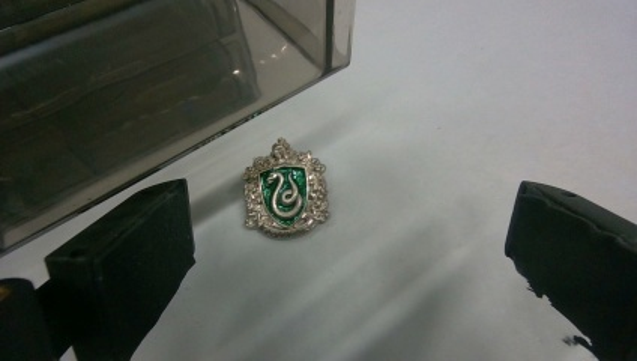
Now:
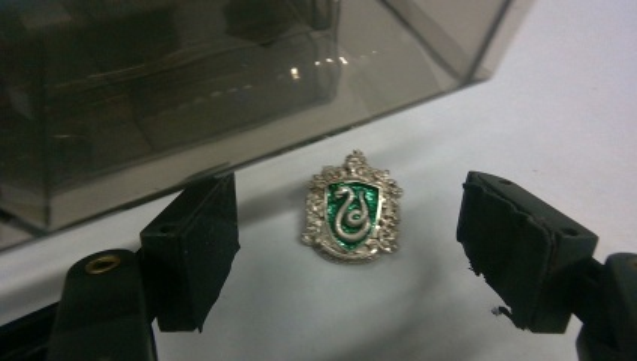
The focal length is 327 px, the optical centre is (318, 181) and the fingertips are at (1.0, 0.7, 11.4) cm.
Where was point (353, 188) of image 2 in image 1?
[281, 172]
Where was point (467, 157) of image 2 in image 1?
[382, 126]
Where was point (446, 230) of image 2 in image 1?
[370, 193]
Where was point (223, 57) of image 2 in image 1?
[142, 77]
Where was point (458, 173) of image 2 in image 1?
[376, 141]
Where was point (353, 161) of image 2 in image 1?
[278, 149]
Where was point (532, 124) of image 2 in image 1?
[433, 88]
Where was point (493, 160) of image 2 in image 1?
[404, 125]
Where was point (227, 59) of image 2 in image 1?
[147, 78]
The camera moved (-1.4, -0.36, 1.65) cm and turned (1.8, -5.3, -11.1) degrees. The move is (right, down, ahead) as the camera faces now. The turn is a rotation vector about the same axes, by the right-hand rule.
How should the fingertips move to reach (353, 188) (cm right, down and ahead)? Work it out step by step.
In image 1: (281, 172)
Lens distortion: small
Without the rotation = (281, 172) rotated by (-1.8, 5.3, 11.1) degrees = (313, 178)
Shift in x = 313 - 353 = -40 px
Pixels from centre = 313 - 318 = -5 px
Depth = (focal length × move right - pixels from centre × move ahead) / shift = (327 × (-1.4) - (-5) × 1.65) / (-40) = (-457.8 - (-8.25)) / (-40) = -449.55 / (-40) = 11.2 cm
Right of the camera = (x - centre x) × depth / focal length = (353 - 318) × 11.2 / 327 = 1.2 cm
Down from the camera = (y - centre y) × depth / focal length = (188 - 181) × 11.2 / 327 = 0.2 cm
Offset = (right, down, depth) - fingertips = (1.2, 0.2, 11.2) - (1.0, 0.7, 11.4) = (0.2, -0.5, -0.2) cm
If I closed now, would that point be between the fingertips? yes
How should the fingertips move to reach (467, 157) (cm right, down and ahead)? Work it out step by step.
In image 1: (382, 126)
Lens distortion: small
Without the rotation = (382, 126) rotated by (-1.8, 5.3, 11.1) degrees = (422, 152)
Shift in x = 422 - 467 = -45 px
Pixels from centre = 422 - 318 = 104 px
Depth = (focal length × move right - pixels from centre × move ahead) / shift = (327 × (-1.4) - 104 × 1.65) / (-45) = (-457.8 - 171.6) / (-45) = -629.4 / (-45) = 14.0 cm
Right of the camera = (x - centre x) × depth / focal length = (467 - 318) × 14.0 / 327 = 6.4 cm
Down from the camera = (y - centre y) × depth / focal length = (157 - 181) × 14.0 / 327 = -1.0 cm
Offset = (right, down, depth) - fingertips = (6.4, -1.0, 14.0) - (1.0, 0.7, 11.4) = (5.4, -1.7, 2.6) cm
If I closed now, would that point be between the fingertips? no
